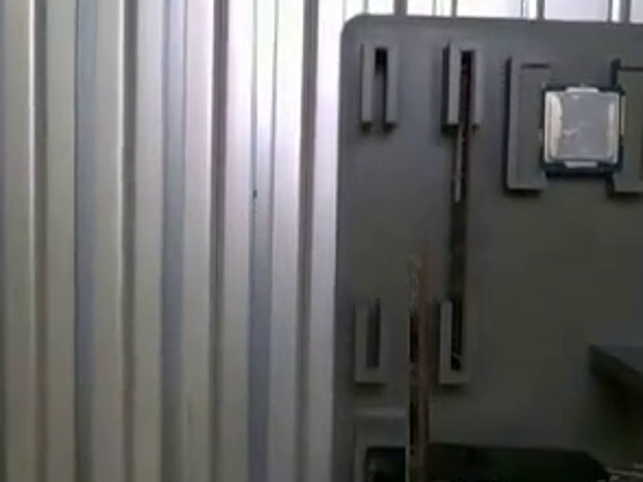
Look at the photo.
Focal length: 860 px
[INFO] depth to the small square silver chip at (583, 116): 36.7 centimetres
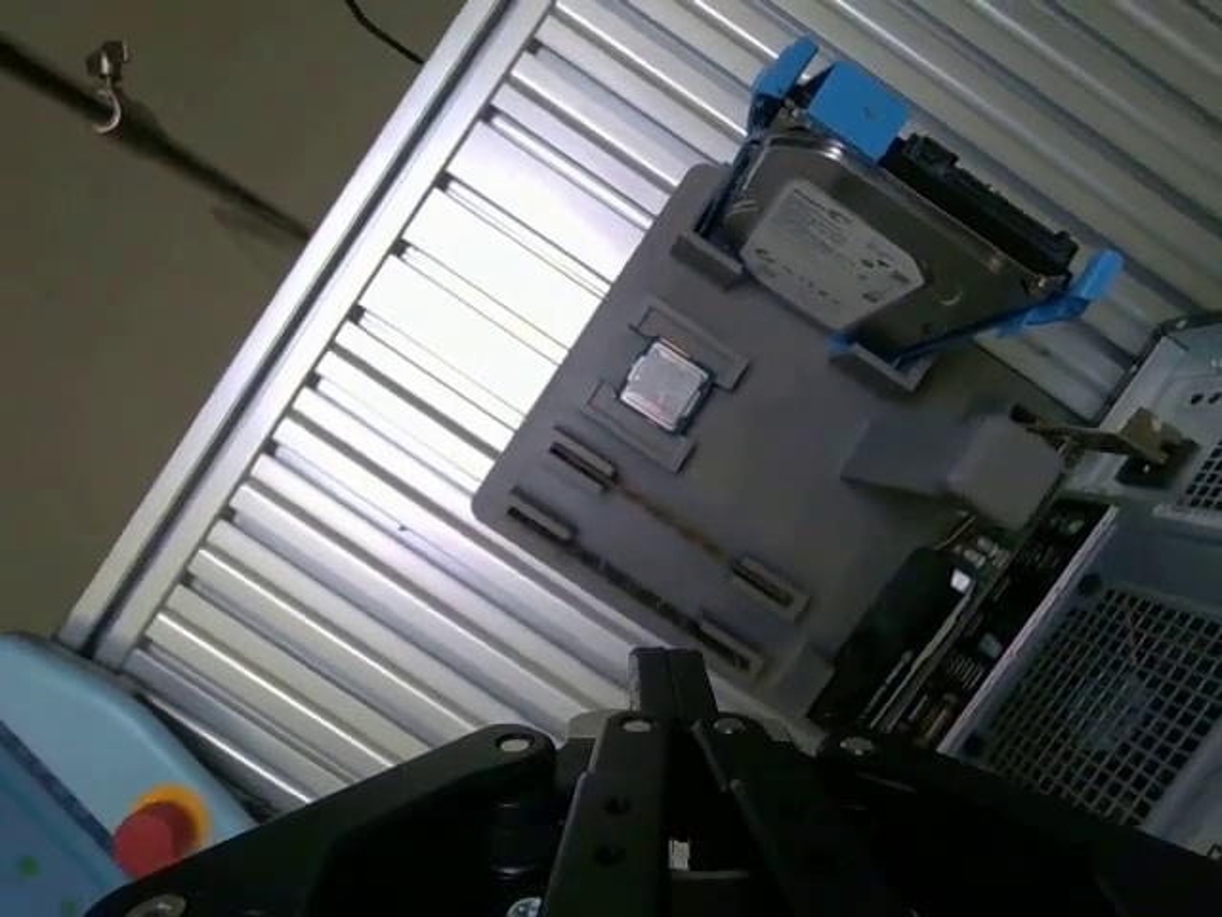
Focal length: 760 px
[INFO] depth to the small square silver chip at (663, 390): 35.7 centimetres
